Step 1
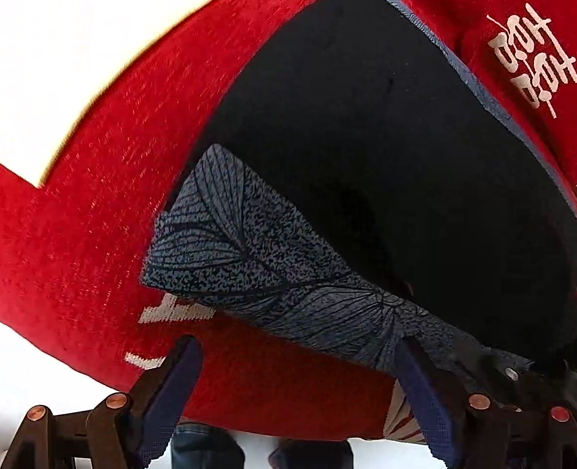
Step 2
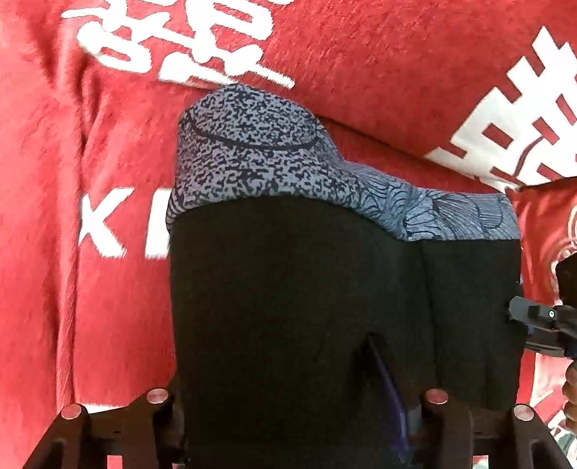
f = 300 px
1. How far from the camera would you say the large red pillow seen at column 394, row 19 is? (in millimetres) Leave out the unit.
179
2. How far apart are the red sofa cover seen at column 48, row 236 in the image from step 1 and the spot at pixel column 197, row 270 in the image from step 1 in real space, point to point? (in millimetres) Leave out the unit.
102
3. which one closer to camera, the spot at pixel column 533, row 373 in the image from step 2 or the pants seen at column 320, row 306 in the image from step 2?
pants seen at column 320, row 306 in the image from step 2
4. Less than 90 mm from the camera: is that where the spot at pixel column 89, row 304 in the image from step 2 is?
No
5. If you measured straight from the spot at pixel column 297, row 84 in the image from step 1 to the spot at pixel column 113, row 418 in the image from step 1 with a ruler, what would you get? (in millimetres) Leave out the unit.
204
